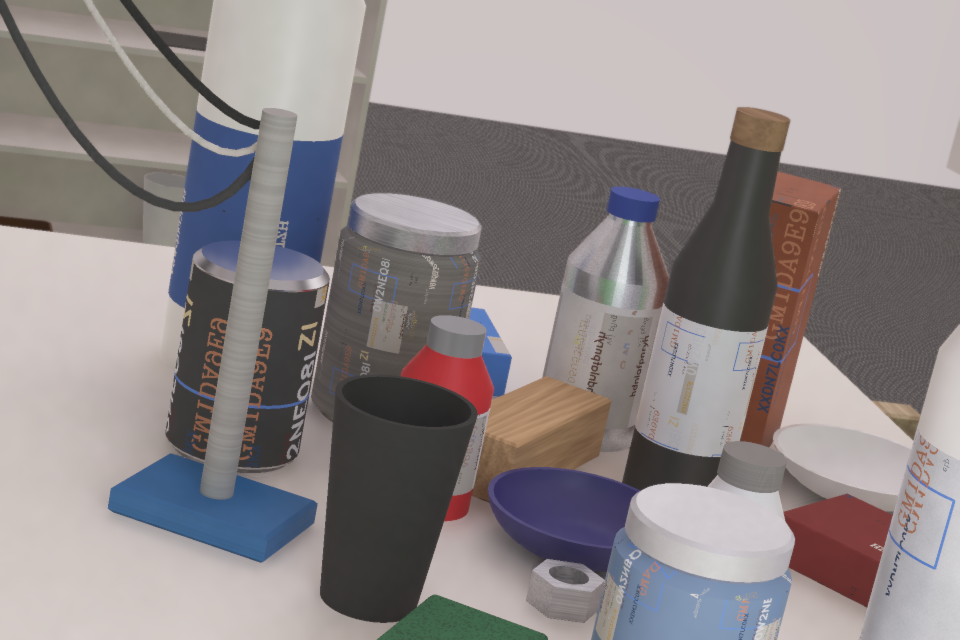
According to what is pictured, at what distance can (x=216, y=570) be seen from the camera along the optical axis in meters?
0.960

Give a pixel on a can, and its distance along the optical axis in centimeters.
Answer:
[274, 359], 105.8 centimeters

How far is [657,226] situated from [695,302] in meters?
3.814

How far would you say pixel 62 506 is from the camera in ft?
3.264

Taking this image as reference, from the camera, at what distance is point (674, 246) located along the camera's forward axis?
15.552 ft

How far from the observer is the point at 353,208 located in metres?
1.152

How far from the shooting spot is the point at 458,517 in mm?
1076

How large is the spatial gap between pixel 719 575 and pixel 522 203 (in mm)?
4056

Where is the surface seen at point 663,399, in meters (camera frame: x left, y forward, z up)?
(-0.103, 1.124, -0.045)

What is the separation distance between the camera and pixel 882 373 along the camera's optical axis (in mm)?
4069

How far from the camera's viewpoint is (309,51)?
44.99 inches

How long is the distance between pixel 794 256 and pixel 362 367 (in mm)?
266

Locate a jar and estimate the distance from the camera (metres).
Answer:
(696, 568), 0.816 metres

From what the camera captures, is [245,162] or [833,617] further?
[245,162]

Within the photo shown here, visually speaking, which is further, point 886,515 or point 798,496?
point 798,496

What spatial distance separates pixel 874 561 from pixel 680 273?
0.618ft

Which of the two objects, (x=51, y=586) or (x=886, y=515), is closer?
(x=51, y=586)

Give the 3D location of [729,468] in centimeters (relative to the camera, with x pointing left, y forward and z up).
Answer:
(-11.5, 92.3, -6.8)

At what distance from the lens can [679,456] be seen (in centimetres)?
112.6
